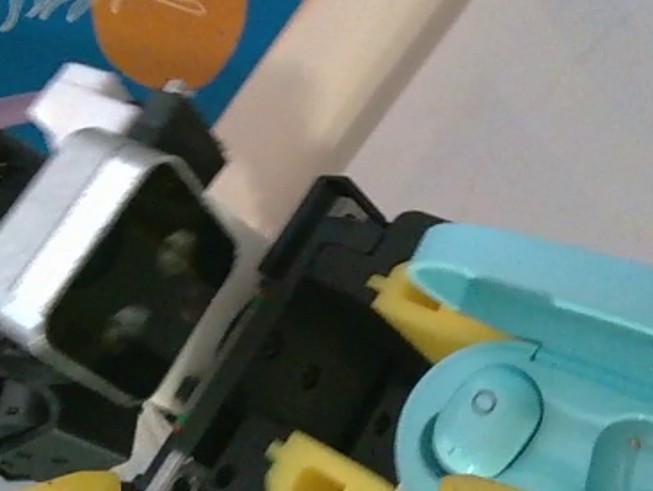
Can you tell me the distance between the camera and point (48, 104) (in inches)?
5.89

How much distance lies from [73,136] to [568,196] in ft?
1.554

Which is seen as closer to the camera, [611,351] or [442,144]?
[611,351]

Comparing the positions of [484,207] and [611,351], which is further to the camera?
[484,207]

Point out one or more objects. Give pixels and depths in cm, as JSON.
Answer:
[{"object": "open case", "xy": [593, 399], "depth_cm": 11.8}]

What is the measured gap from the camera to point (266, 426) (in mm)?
149

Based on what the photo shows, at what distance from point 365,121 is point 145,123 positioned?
0.702 m

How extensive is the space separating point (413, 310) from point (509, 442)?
0.038m

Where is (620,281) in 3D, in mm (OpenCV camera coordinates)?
(37, 5, 93)

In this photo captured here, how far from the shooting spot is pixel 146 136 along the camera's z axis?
5.28 inches

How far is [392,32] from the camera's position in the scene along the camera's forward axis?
800 mm

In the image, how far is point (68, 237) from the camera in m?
0.116

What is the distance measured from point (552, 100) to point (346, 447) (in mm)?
495

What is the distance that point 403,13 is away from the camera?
2.622ft

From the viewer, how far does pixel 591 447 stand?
0.115 metres

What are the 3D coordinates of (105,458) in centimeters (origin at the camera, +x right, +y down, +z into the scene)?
(-8.4, 8.1, 25.9)

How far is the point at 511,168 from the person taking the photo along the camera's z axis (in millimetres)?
597

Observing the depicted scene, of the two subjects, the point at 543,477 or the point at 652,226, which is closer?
the point at 543,477
